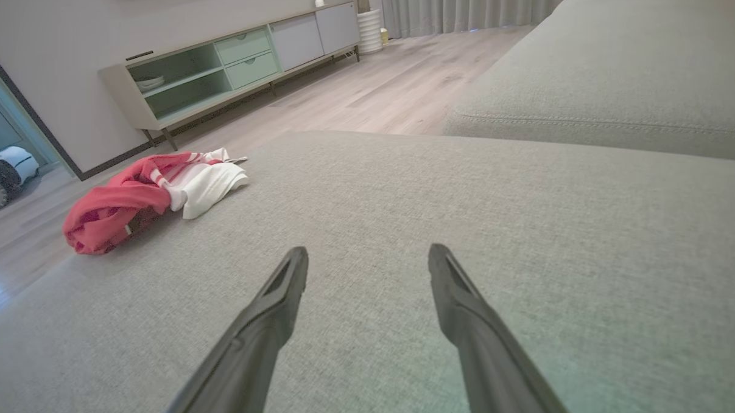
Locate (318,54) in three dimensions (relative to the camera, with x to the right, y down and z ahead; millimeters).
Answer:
(-400, -1246, 2553)

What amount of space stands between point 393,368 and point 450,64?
94.22 inches

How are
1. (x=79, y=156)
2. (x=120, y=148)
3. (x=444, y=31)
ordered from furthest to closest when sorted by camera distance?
(x=444, y=31) → (x=120, y=148) → (x=79, y=156)

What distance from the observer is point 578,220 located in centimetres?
17.8

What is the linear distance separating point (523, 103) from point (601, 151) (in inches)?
8.59

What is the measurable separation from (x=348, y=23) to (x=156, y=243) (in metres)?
2.98

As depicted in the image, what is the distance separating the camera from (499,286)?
15.0 centimetres

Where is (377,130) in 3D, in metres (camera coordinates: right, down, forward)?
(0.048, -0.350, 1.424)

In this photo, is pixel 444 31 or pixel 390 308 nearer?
pixel 390 308

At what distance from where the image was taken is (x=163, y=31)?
1925 mm

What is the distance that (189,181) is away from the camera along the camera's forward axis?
313 mm

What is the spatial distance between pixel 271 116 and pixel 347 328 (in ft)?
6.67

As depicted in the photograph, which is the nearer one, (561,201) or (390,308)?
(390,308)

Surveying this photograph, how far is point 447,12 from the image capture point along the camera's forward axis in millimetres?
3282

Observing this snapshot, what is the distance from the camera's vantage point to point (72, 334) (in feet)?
0.66

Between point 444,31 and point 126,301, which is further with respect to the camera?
point 444,31

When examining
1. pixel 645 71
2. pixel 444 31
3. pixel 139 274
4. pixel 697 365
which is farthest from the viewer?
pixel 444 31

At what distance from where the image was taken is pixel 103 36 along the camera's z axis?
168.8 cm

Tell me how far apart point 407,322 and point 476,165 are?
16.8cm

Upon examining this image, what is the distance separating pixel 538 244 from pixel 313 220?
15.6 cm

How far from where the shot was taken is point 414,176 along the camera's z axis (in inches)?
10.39

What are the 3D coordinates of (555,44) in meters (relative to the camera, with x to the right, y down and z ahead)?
(0.371, -0.322, 0.612)

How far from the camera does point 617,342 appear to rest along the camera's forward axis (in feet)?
0.38
